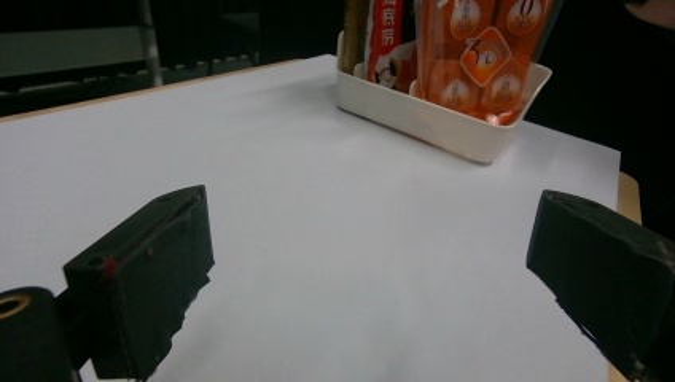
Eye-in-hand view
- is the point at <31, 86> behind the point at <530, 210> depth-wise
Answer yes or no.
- Yes.
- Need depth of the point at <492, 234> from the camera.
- 28.8cm.
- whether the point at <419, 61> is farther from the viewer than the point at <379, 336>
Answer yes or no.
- Yes.
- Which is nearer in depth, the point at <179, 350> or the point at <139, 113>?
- The point at <179, 350>.
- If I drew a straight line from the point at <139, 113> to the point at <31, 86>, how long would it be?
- 200.4cm.
